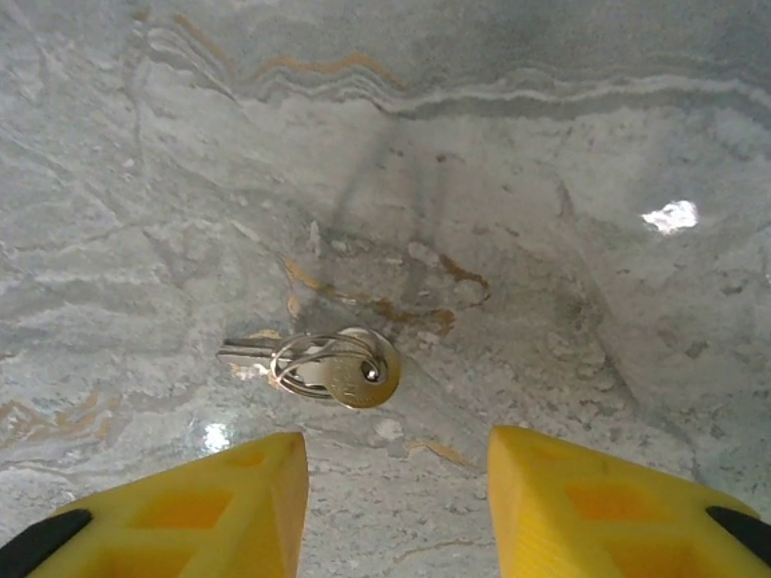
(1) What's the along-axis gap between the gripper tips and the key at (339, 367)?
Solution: About 1.9 cm.
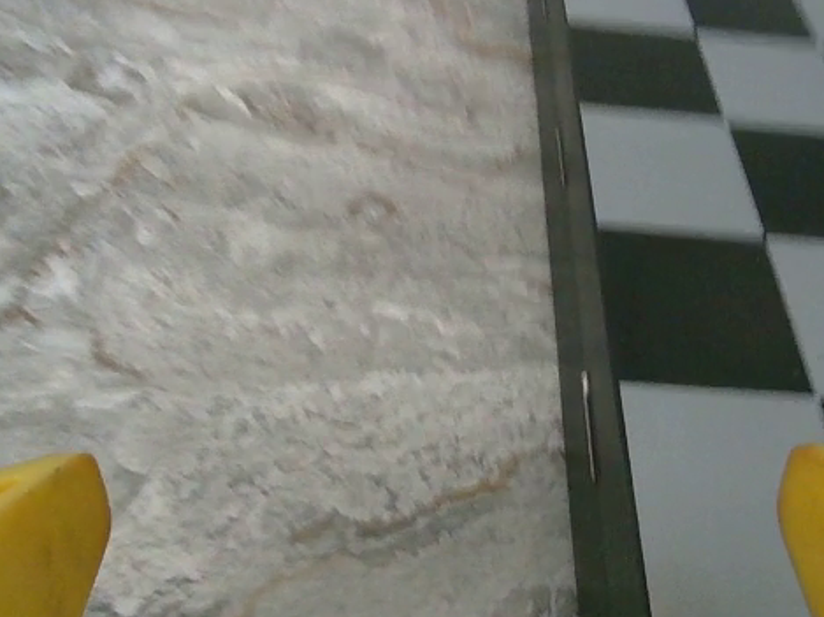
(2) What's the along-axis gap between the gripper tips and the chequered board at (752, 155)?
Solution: About 9.3 cm.
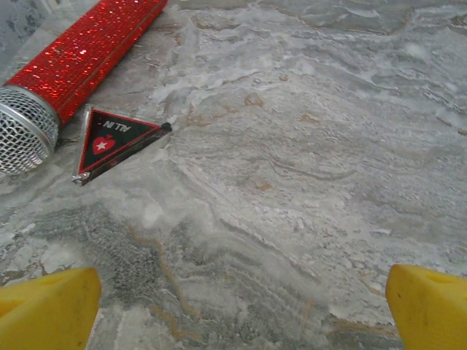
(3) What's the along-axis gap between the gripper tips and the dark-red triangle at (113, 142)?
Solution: About 10.6 cm.
